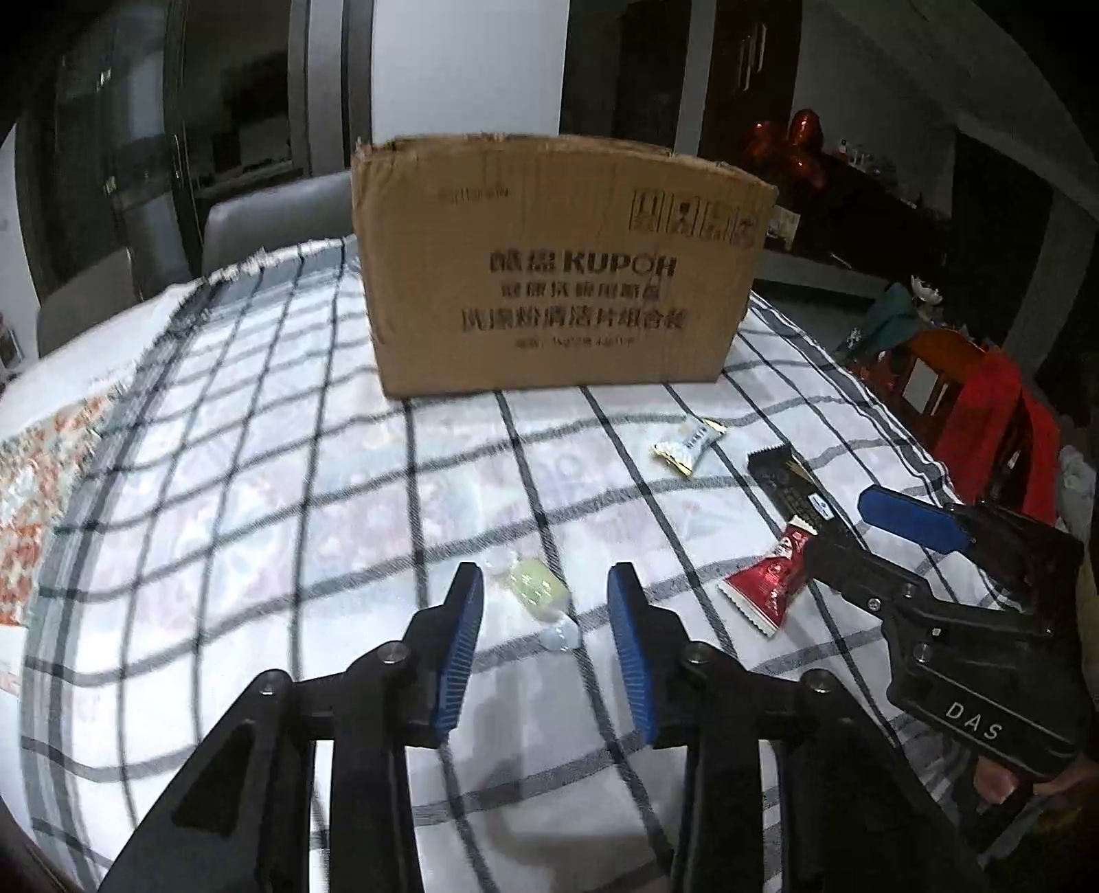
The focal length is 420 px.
Query: To pick up the pale green candy, how wide is it across? Report lengths in cm.
Result: 1.7cm
Query: Along whichever side is longest, how long is the pale green candy? Report lengths in cm.
Result: 2.7cm
Query: The pale green candy or the cardboard box at pixel (520,262): which one is nearer the camera?
Result: the pale green candy
Query: Work out how far the checked cloth is from the camera's viewpoint. Report lengths in cm.
Result: 18.6cm
